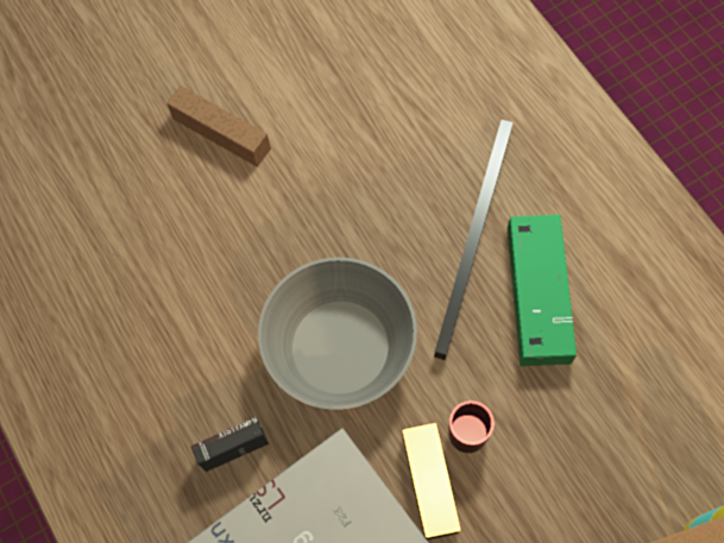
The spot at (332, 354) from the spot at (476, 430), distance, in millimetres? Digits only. 125
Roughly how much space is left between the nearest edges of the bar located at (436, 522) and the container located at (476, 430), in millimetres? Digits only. 9
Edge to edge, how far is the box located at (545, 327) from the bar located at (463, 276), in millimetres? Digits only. 19
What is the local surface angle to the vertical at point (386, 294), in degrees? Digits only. 25
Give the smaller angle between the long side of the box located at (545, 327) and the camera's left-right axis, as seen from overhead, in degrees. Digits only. 88
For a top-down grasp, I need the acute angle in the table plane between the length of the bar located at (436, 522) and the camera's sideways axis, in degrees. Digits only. 79
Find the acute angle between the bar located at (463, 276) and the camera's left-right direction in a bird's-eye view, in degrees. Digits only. 73
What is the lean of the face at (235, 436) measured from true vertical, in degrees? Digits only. 90
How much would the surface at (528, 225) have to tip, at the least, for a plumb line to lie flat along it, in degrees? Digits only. 90
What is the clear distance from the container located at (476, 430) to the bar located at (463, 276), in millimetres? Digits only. 45
